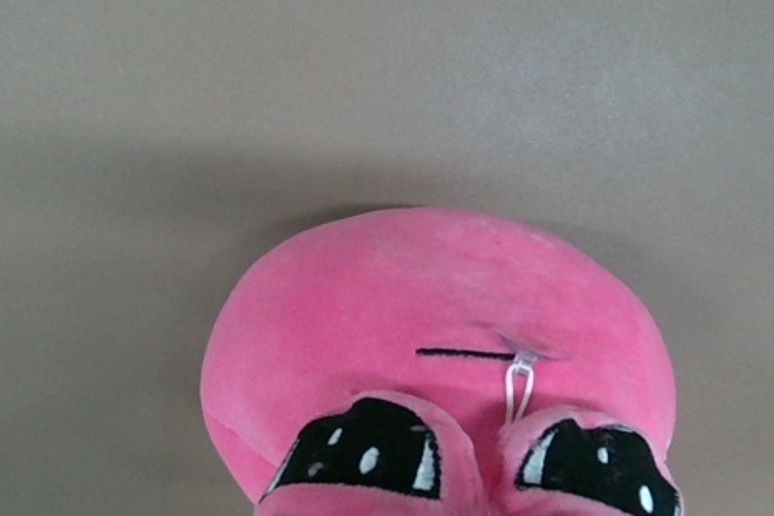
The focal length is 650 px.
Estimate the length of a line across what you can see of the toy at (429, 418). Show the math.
Real size ≈ 16.8 cm
Edges: (210, 432), (673, 404)
Size in pixels = √((673 - 210)² + (432 - 404)²) = 464 px
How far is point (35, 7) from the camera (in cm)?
28.5
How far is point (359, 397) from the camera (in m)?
0.178
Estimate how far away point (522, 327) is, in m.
0.200
